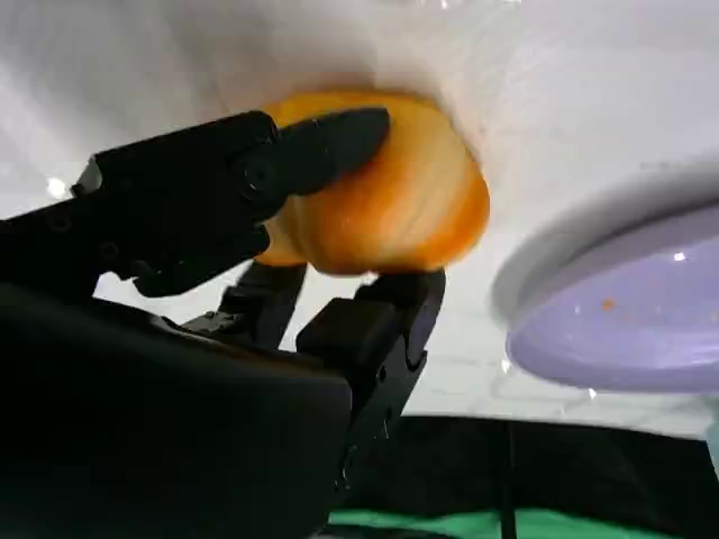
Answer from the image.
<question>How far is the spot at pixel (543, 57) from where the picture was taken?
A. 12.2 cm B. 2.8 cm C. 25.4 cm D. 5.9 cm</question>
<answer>A</answer>
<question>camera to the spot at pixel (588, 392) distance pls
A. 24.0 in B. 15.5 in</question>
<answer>B</answer>
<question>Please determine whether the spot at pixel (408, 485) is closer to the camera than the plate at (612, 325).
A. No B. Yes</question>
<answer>A</answer>
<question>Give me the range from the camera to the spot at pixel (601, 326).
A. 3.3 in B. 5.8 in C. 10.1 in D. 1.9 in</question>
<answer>C</answer>
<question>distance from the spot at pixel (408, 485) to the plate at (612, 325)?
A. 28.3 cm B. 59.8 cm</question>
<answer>B</answer>
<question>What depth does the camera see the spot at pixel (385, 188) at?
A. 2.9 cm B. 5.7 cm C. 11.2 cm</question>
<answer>C</answer>
